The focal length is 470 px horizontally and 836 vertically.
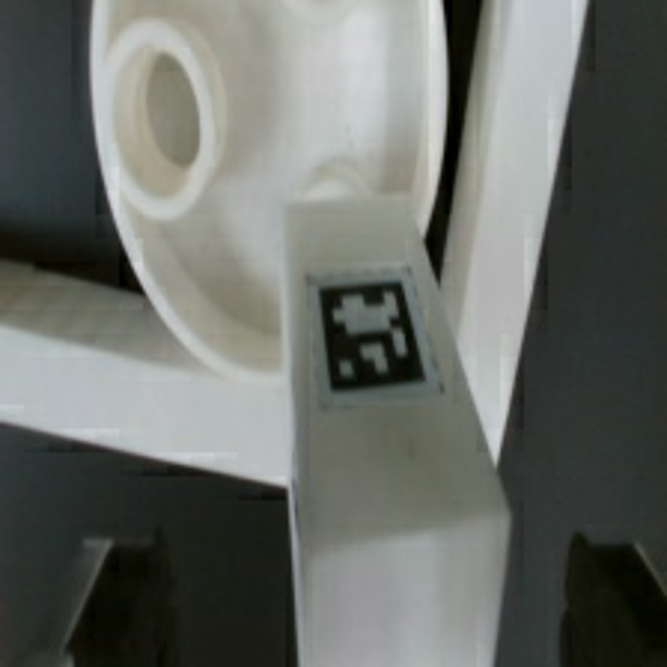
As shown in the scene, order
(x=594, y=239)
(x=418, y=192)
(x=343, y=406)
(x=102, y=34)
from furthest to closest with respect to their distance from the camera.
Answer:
(x=594, y=239) > (x=418, y=192) > (x=102, y=34) > (x=343, y=406)

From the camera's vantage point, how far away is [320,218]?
0.406 feet

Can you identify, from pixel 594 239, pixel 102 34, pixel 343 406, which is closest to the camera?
pixel 343 406

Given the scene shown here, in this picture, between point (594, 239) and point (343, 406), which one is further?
point (594, 239)

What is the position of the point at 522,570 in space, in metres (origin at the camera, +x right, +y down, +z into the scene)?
(0.081, 0.060, 0.208)

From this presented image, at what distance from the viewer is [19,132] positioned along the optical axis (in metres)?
0.166

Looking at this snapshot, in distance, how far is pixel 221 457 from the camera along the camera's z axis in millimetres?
161

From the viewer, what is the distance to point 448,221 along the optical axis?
17.1 cm

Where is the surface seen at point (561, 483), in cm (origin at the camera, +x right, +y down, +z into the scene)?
(9.4, 3.7, 19.8)

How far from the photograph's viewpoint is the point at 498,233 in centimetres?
14.4

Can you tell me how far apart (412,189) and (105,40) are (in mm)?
98

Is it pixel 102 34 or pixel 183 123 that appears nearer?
pixel 102 34

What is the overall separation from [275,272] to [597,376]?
129 mm

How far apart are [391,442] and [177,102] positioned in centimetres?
10.7

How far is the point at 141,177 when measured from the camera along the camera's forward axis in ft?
0.470

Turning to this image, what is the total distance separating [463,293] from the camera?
15.1cm

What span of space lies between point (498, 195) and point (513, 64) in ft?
0.070

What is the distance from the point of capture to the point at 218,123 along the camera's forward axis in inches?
5.75

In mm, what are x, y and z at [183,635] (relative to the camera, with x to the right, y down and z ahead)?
(-71, 79, 215)

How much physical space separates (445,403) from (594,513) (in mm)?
143

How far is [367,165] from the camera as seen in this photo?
162 millimetres

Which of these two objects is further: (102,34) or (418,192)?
(418,192)

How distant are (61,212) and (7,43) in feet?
0.116
